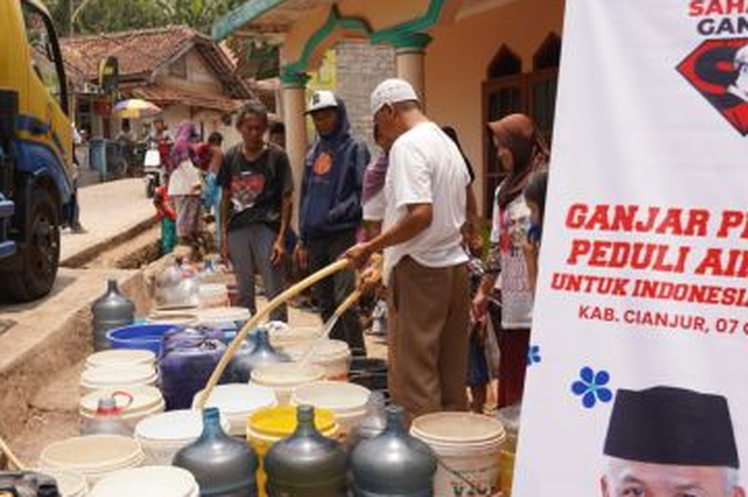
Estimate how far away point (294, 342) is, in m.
5.30
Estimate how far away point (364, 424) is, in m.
3.73
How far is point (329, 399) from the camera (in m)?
4.05
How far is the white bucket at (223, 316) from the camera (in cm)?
576.8
